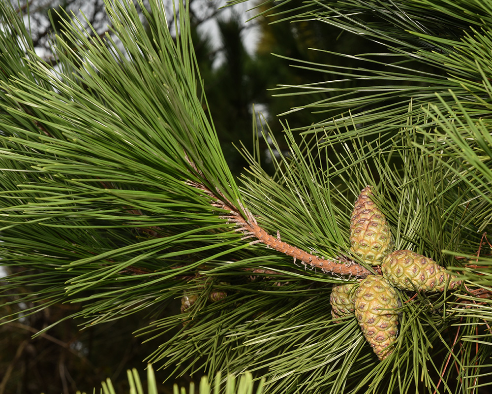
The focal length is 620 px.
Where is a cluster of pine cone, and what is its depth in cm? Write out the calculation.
Location: (380, 287)
Edge pixels: (368, 186), (384, 358)
Size in pixels = √((384 - 368)² + (358 - 186)²) = 173 px
Actual size ≈ 14.9 cm
Distance from the camera = focal length · actual size / size in pixels = 620 · 14.9 / 173 = 53.4 cm
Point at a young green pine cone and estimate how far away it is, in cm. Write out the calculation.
Location: (378, 314)
Edge pixels: (372, 275), (384, 358)
Size in pixels = √((384 - 372)² + (358 - 275)²) = 84 px
Actual size ≈ 7.3 cm
Distance from the camera = focal length · actual size / size in pixels = 620 · 7.3 / 84 = 53.9 cm
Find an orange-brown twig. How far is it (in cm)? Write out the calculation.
Location: (276, 242)
Edge pixels: (188, 183), (365, 276)
Size in pixels = √((365 - 188)² + (276 - 183)²) = 200 px
Actual size ≈ 17.1 cm
Distance from the camera = focal length · actual size / size in pixels = 620 · 17.1 / 200 = 53.0 cm
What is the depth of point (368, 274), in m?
0.57
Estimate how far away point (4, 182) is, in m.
0.60
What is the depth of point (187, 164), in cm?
50.5
